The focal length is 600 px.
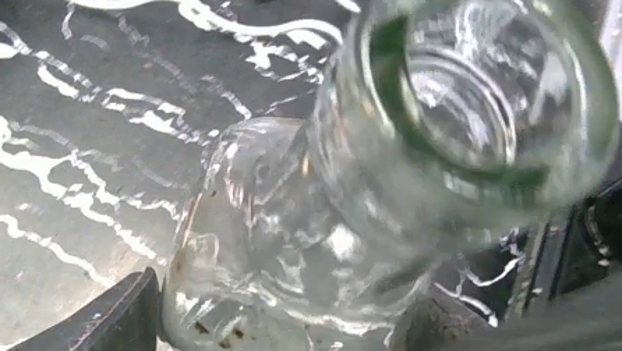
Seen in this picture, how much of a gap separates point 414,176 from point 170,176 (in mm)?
271

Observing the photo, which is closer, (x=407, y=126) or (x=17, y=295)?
(x=407, y=126)

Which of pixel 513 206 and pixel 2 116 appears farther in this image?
pixel 2 116

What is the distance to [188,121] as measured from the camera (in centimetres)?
35.8

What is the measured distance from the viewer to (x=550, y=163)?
81 millimetres

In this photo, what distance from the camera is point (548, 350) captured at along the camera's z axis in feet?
0.232

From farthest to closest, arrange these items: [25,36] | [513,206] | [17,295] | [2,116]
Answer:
[25,36], [2,116], [17,295], [513,206]

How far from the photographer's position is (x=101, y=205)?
1.033 feet

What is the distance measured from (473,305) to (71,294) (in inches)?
8.92

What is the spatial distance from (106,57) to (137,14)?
0.132 feet

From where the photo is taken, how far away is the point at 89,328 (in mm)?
105

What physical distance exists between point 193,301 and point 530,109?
0.273 ft

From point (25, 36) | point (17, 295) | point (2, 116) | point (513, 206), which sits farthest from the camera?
point (25, 36)

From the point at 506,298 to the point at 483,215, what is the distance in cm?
31.1

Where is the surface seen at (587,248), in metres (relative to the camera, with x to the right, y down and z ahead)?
(0.183, 0.049, 0.400)

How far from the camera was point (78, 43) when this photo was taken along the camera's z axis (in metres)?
0.360

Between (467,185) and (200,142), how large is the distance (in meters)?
0.287

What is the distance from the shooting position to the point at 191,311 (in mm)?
132

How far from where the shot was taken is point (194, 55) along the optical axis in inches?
15.09

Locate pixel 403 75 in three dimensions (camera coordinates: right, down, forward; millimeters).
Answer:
(12, -13, 83)

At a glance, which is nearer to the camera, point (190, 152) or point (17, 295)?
point (17, 295)

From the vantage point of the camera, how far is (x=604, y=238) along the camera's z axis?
39.4 cm

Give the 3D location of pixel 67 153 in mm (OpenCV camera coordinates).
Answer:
(-132, -11, 323)
